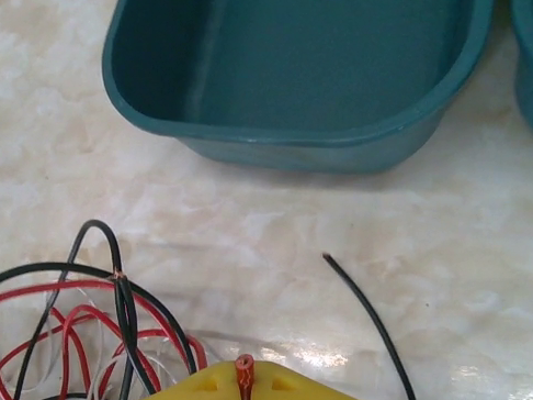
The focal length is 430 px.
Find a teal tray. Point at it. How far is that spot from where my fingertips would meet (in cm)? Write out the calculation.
Where the fingertips would meet: at (242, 386), depth ~ 9.3 cm
Teal tray: at (284, 62), depth ~ 24.2 cm
Forward = object depth - fingertip depth = 24.2 - 9.3 = 14.9 cm
Right of the fingertips ~ 2.5 cm
Down from the fingertips ~ -12.6 cm
Total distance = sqrt(forward**2 + right**2 + down**2) = sqrt(14.9**2 + 2.5**2 + (-12.6)**2) = 19.7 cm
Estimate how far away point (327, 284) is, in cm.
20.5
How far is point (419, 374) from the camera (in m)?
0.18
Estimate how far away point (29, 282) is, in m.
0.27
